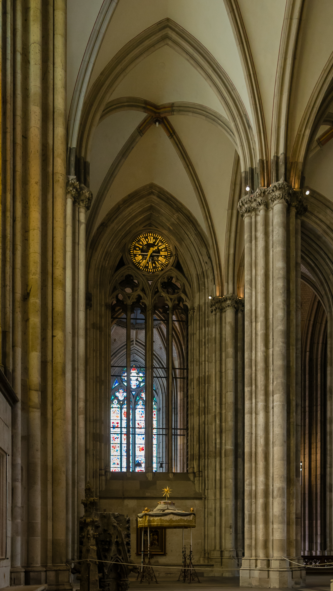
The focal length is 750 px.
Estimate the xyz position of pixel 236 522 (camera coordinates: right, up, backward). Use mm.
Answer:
(1978, -6381, -20984)

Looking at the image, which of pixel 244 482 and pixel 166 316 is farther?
pixel 166 316

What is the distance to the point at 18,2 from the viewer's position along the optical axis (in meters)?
9.46

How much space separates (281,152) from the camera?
54.6ft

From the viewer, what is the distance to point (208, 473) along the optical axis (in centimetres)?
2189

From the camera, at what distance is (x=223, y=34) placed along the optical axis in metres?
16.8

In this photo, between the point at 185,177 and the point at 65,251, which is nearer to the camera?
the point at 65,251

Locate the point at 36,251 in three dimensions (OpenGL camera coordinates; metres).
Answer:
(-1.59, 0.54, -9.15)

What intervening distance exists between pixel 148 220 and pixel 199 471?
26.7 ft

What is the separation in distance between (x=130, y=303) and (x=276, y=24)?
10.6 m

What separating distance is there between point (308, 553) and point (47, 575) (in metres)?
19.6

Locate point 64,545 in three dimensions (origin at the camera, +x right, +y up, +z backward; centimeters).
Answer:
(-132, -323, -965)

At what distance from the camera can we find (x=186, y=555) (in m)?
20.8

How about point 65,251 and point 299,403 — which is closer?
point 65,251

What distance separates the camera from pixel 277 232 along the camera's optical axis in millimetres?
16094

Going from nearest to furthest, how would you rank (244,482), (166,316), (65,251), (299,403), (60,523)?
(60,523) < (65,251) < (299,403) < (244,482) < (166,316)

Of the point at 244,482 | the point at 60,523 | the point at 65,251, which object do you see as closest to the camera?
the point at 60,523

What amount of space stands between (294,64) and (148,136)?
6.56 m

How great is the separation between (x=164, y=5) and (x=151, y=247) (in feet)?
28.7

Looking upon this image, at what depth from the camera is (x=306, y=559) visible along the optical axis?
1945 cm

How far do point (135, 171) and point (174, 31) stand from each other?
585 cm

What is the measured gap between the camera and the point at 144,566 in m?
16.4

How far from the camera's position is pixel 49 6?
10.5 metres
